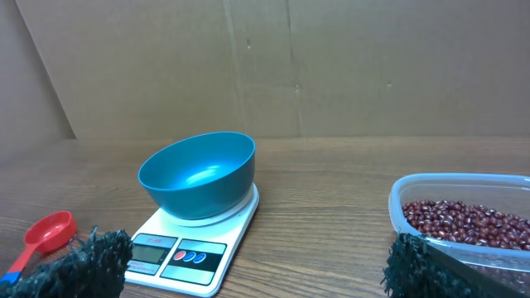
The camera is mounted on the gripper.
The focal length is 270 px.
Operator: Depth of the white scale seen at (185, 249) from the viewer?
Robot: Somewhere near 0.338 m.
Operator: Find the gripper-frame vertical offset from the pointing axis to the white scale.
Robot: Jog 0.186 m down.
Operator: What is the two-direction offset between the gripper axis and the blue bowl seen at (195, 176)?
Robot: The sideways and vertical offset from the gripper's axis to the blue bowl seen at (195, 176) is 0.116 m left and 0.163 m down.
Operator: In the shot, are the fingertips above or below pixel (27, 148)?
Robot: In the shot, the fingertips are below pixel (27, 148).
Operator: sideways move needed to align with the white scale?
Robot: 0.099 m left to line up with the white scale.
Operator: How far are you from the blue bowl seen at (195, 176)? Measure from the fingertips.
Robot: Something like 0.379 m.
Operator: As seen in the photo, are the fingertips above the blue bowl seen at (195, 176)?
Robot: No.
